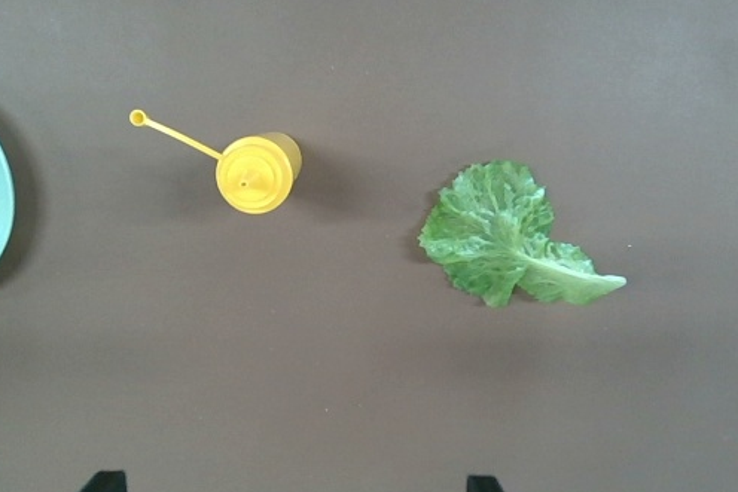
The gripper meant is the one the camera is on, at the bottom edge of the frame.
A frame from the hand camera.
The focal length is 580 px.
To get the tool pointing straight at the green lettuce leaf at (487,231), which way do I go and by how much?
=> right: 13.9 cm, then up: 6.2 cm
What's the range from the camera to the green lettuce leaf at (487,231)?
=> roughly 49.1 cm
